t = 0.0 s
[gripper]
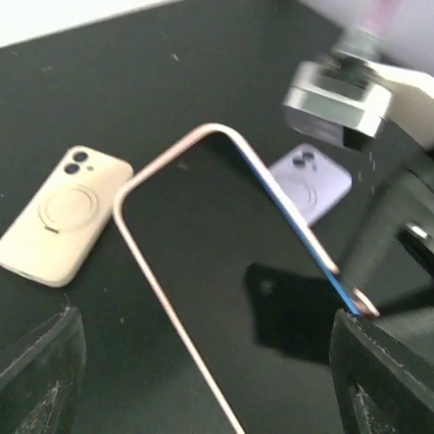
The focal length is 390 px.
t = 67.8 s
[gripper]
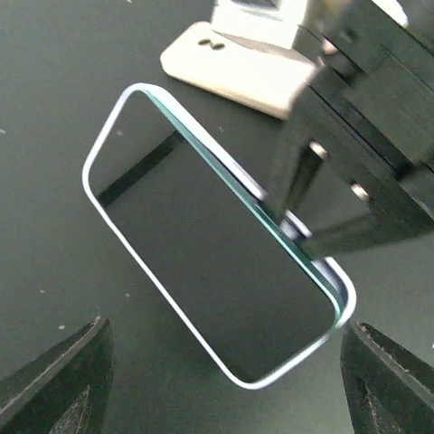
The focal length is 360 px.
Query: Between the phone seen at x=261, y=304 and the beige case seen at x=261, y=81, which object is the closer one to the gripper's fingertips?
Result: the phone
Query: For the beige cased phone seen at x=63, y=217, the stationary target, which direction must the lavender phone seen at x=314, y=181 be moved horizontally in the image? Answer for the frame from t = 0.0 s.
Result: left
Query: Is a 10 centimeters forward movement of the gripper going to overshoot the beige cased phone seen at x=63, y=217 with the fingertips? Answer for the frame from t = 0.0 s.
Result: no
